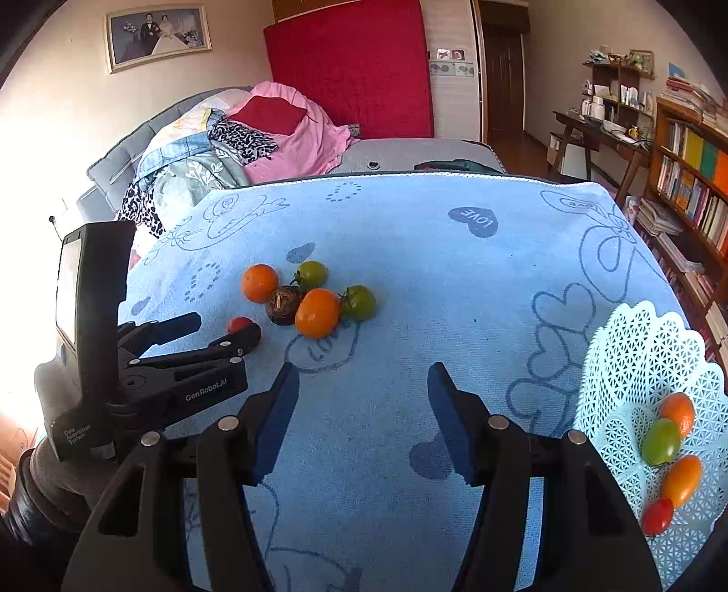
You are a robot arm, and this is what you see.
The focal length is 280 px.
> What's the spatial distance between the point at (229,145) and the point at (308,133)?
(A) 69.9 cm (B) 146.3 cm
(A) 69.9 cm
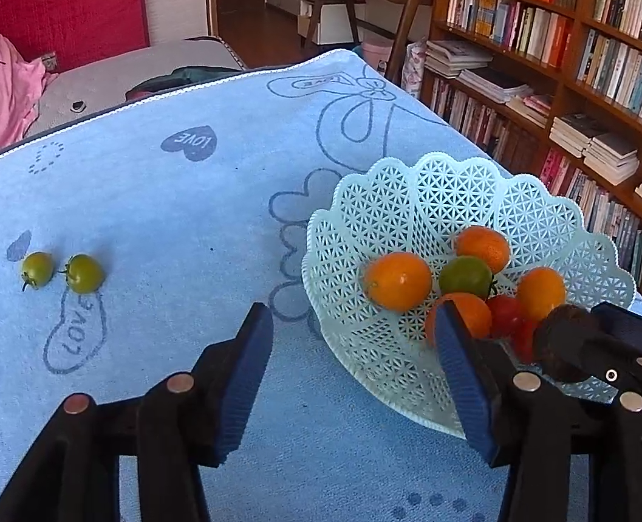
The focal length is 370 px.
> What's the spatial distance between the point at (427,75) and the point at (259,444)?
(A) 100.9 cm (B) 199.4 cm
(B) 199.4 cm
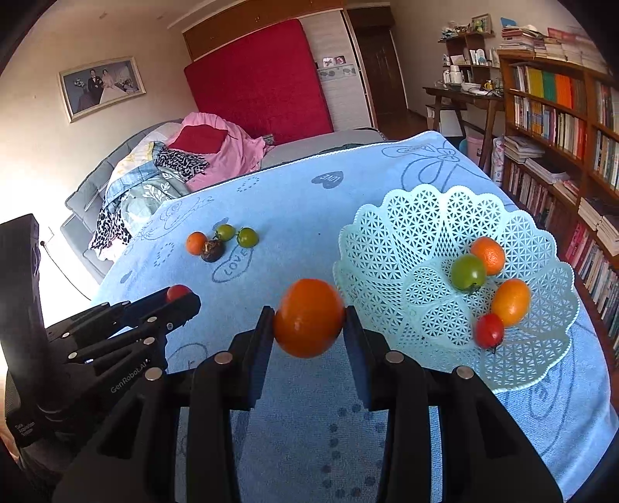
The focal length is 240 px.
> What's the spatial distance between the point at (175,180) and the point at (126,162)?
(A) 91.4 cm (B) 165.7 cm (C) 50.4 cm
(C) 50.4 cm
